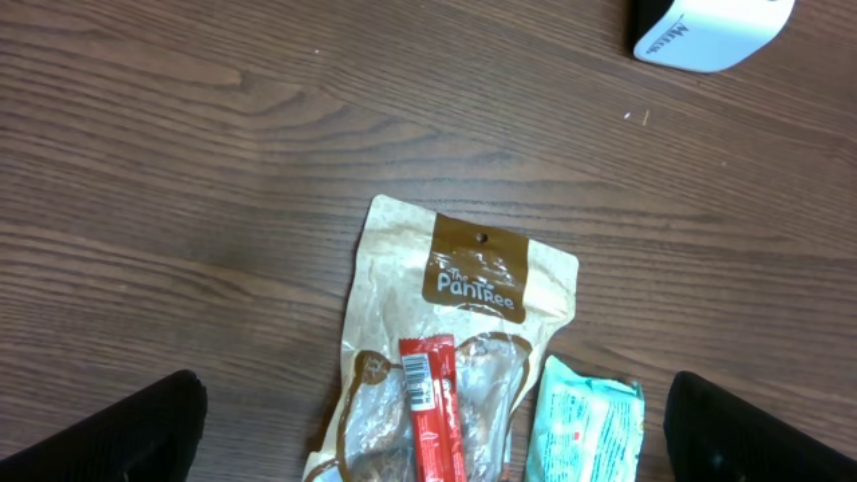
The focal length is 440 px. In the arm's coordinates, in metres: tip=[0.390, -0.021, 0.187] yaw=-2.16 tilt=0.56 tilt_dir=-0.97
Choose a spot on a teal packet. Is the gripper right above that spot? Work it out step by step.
Teal packet: at (591, 409)
Where the gripper would land: (362, 314)
Error right in the image ≈ 0.028 m
Error up in the image ≈ 0.001 m
Image right, in the arm's axes = (cos(yaw), sin(yaw)) = (cos(-2.16), sin(-2.16)) = (-0.556, -0.831)
Image up, in the arm's axes = (-sin(yaw), cos(yaw)) = (0.831, -0.556)
Move = error right × image right + error up × image up = 0.028 × (-0.556, -0.831) + 0.001 × (0.831, -0.556) = (-0.015, -0.024) m
New position = tip + move = (0.390, -0.021) + (-0.015, -0.024) = (0.375, -0.045) m
Distance to move = √((-0.015)² + (-0.024)²) = 0.028 m
Lined up (within 0.02 m)? 0.028 ≥ 0.02, so no
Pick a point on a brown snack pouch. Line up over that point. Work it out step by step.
Brown snack pouch: at (457, 279)
Where the gripper would land: (362, 314)
Error right in the image ≈ 0.058 m
Error up in the image ≈ 0.022 m
Image right, in the arm's axes = (cos(yaw), sin(yaw)) = (cos(-2.16), sin(-2.16)) = (-0.556, -0.831)
Image up, in the arm's axes = (-sin(yaw), cos(yaw)) = (0.831, -0.556)
Move = error right × image right + error up × image up = 0.058 × (-0.556, -0.831) + 0.022 × (0.831, -0.556) = (-0.014, -0.060) m
New position = tip + move = (0.390, -0.021) + (-0.014, -0.060) = (0.376, -0.081) m
Distance to move = √((-0.014)² + (-0.060)²) = 0.062 m
Lined up before moving (within 0.02 m)? 0.062 ≥ 0.02, so no
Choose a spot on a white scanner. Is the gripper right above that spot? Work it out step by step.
White scanner: at (703, 34)
Where the gripper would land: (362, 314)
Error right in the image ≈ 0.229 m
Error up in the image ≈ 0.193 m
Image right, in the arm's axes = (cos(yaw), sin(yaw)) = (cos(-2.16), sin(-2.16)) = (-0.556, -0.831)
Image up, in the arm's axes = (-sin(yaw), cos(yaw)) = (0.831, -0.556)
Move = error right × image right + error up × image up = 0.229 × (-0.556, -0.831) + 0.193 × (0.831, -0.556) = (0.033, -0.298) m
New position = tip + move = (0.390, -0.021) + (0.033, -0.298) = (0.423, -0.319) m
Distance to move = √(0.033² + (-0.298)²) = 0.300 m
Lined up (within 0.02 m)? 0.300 ≥ 0.02, so no
